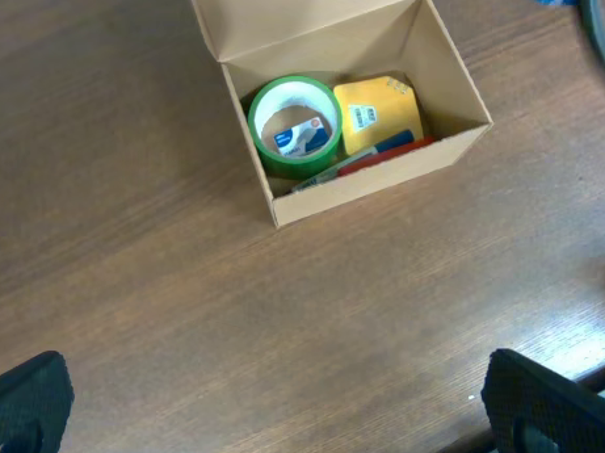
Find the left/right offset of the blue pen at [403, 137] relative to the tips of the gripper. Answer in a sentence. The arm's lateral step to align the jaws with the blue pen at [403, 137] is 119mm to the right.
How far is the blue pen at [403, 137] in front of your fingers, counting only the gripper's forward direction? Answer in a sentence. Along where the gripper points, the separation between its tips and the blue pen at [403, 137] is 345mm.
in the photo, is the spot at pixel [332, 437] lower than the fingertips Yes.
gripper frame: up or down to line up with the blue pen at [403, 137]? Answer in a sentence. For pointing at the blue pen at [403, 137], the required vertical shift in the end effector's frame is down.
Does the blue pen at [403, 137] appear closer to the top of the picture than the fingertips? Yes.
